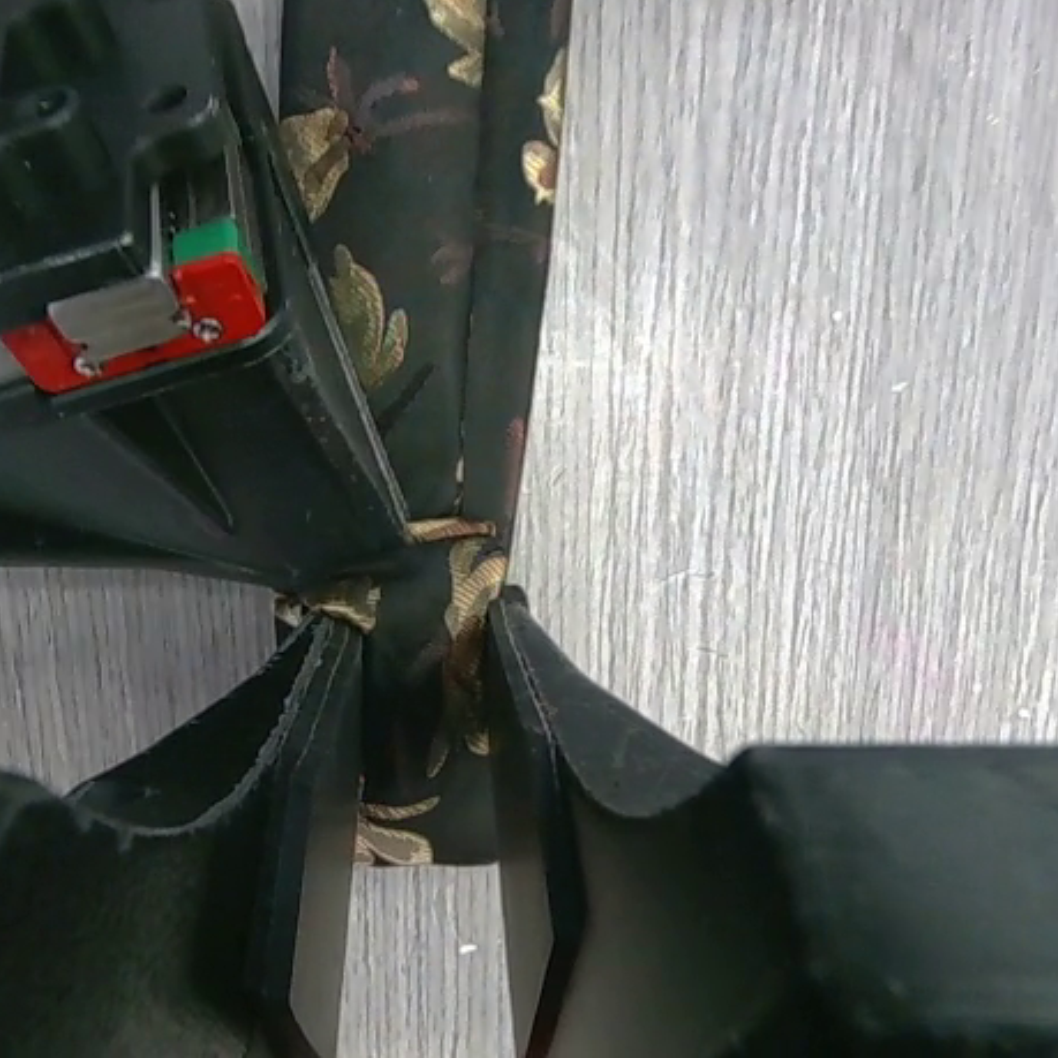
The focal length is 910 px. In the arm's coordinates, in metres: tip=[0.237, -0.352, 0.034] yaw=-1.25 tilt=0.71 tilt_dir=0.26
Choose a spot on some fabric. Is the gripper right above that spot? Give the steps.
Fabric: pixel (422, 56)
Spot straight below the gripper: (422, 620)
Error right in the picture ≈ 0.000 m
Error up in the picture ≈ 0.089 m
Picture right, in the arm's axes = (cos(yaw), sin(yaw)) = (cos(-1.25), sin(-1.25)) = (0.315, -0.949)
Picture up, in the arm's axes = (-sin(yaw), cos(yaw)) = (0.949, 0.315)
Move = error right × picture right + error up × picture up = 0.000 × (0.315, -0.949) + 0.089 × (0.949, 0.315) = (0.084, 0.028) m
New position = tip + move = (0.237, -0.352) + (0.084, 0.028) = (0.321, -0.324) m
Distance to move = √(0.084² + 0.028²) = 0.089 m
Lined up (within 0.02 m)? 0.089 ≥ 0.02, so no
